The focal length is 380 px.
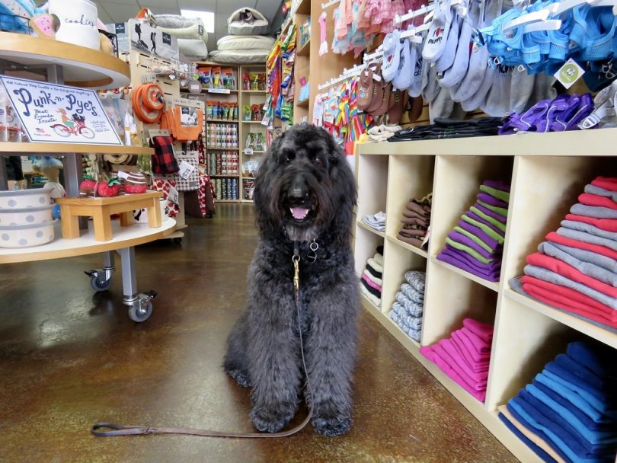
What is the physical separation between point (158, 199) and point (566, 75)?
6.34ft

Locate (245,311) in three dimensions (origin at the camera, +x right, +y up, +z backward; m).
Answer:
(-0.25, -0.32, -1.51)

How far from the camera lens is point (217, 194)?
7812 millimetres

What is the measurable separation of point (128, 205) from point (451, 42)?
5.56 ft

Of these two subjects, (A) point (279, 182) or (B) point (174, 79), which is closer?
(A) point (279, 182)

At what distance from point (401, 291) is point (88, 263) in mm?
2692

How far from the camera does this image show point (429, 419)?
55.4 inches

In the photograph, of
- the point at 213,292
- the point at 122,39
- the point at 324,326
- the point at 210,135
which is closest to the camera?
the point at 324,326

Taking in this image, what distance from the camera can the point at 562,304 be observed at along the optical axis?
1.05 m

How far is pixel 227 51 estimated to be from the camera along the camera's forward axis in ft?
22.9

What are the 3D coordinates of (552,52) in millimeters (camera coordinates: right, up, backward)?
(731, 537, -1127)

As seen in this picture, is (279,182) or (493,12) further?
(493,12)

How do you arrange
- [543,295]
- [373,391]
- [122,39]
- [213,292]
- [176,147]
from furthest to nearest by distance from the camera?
[176,147], [122,39], [213,292], [373,391], [543,295]

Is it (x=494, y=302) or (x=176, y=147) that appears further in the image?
(x=176, y=147)

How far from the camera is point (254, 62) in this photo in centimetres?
711

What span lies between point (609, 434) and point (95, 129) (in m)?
2.24

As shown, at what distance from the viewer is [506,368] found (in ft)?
4.27

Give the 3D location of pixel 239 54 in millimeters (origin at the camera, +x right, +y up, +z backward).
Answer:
(-1264, 3247, -6902)

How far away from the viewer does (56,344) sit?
190cm

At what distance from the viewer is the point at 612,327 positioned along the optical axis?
0.92 meters

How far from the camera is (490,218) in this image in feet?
4.68

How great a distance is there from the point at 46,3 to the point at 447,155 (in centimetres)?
191

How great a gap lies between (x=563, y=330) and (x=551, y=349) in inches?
3.1
